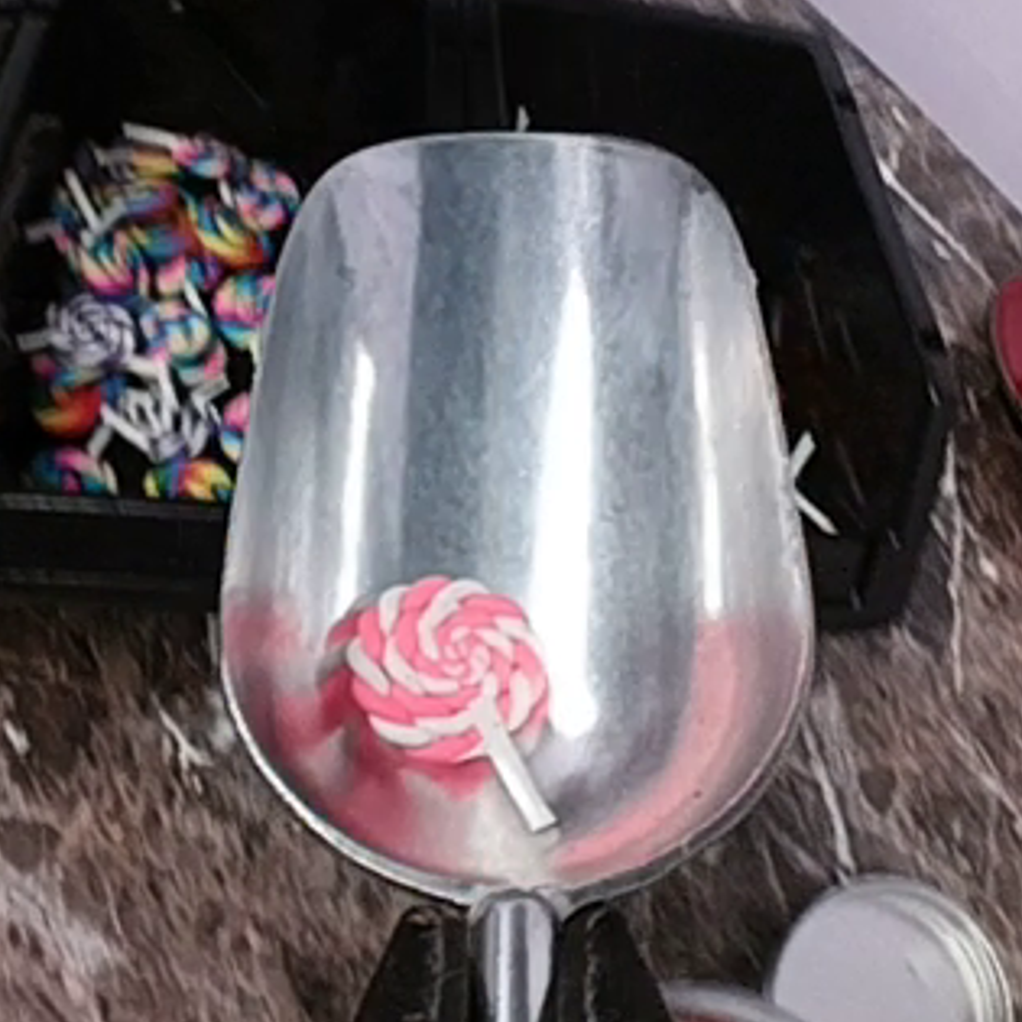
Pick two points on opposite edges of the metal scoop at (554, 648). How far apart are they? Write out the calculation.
Actual span: about 5.4 cm
Endpoints: (222, 648), (812, 648)
Apparent span = 812 - 222 = 590 px
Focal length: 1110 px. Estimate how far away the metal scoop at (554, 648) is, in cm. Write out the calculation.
Depth = focal length * actual span / apparent span = 1110 * 5.4 / 590 = 10.2 cm
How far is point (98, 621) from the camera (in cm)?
29.5
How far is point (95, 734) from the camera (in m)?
0.274
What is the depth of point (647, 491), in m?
0.105
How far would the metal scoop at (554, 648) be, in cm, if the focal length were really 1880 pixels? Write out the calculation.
Depth = focal length * actual span / apparent span = 1880 * 5.4 / 590 = 17.2 cm
